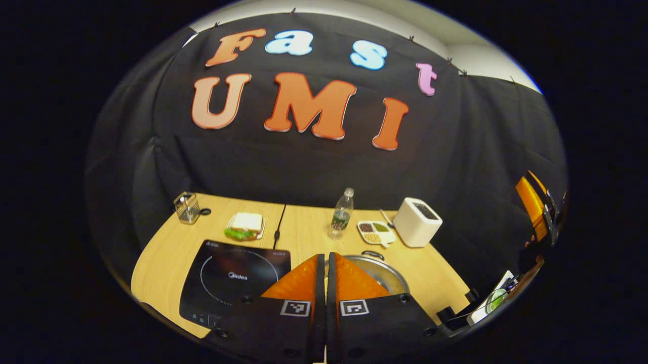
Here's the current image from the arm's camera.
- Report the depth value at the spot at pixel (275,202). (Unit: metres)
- 0.832m
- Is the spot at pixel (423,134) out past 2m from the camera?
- no
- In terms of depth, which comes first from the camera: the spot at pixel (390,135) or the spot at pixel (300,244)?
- the spot at pixel (300,244)
